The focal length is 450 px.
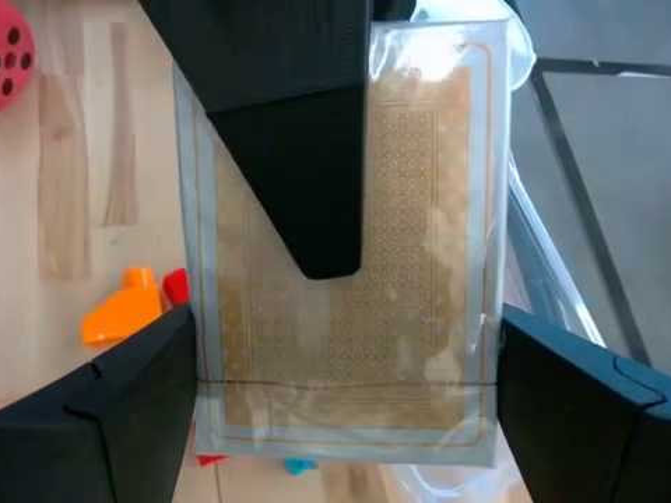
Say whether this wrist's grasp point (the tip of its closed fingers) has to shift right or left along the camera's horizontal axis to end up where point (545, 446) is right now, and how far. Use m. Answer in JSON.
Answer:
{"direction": "right", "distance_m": 0.034}

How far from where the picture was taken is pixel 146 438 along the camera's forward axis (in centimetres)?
7.1

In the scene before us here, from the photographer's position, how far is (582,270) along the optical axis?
1712mm

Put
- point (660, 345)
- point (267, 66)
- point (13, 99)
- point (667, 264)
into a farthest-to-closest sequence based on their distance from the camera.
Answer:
point (667, 264), point (660, 345), point (13, 99), point (267, 66)

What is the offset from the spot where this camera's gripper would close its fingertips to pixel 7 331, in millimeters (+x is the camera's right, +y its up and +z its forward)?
(-272, -48, 245)

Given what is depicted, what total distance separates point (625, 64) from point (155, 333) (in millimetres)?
2681

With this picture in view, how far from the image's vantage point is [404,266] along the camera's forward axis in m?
0.090

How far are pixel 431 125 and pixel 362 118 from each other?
0.015 metres

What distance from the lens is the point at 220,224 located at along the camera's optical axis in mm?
91

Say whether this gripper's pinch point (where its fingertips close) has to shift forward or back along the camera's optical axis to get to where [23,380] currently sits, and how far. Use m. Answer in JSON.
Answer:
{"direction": "forward", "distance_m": 0.237}

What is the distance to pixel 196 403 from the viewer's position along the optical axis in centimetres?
9.6

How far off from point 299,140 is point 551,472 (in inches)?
2.85

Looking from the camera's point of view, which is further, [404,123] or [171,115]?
[171,115]

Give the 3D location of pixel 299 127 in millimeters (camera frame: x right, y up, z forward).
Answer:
(-6, 22, 80)

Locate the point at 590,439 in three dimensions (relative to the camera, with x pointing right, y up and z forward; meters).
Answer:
(0.038, -0.028, 0.071)

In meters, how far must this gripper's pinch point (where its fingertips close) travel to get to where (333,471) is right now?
0.341

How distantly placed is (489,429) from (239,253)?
0.063 meters

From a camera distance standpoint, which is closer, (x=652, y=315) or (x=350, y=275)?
(x=350, y=275)

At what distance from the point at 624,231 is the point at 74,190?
1.973 m

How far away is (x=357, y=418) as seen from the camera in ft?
0.317

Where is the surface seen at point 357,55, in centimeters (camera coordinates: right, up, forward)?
(0.3, 3.2, 7.5)

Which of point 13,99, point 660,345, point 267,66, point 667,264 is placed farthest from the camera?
point 667,264

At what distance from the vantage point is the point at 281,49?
76 mm

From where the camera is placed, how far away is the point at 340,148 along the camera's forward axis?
0.265 ft

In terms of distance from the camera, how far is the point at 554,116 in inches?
76.71

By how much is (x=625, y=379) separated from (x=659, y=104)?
2637 millimetres
